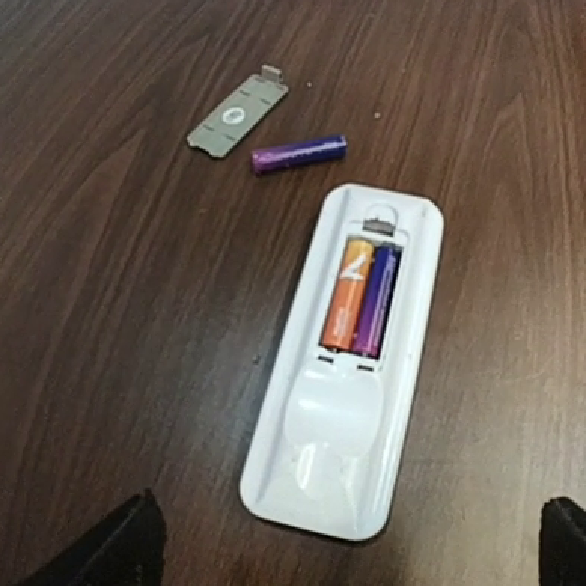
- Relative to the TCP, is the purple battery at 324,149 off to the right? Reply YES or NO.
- NO
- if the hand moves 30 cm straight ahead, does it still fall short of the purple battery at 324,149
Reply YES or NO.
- NO
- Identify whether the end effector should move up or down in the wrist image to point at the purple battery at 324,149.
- Head up to aim at the purple battery at 324,149.
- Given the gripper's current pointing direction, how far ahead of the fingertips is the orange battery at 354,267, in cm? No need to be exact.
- Approx. 10 cm.
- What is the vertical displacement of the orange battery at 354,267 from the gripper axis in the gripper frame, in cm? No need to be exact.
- 1 cm up in the wrist view.
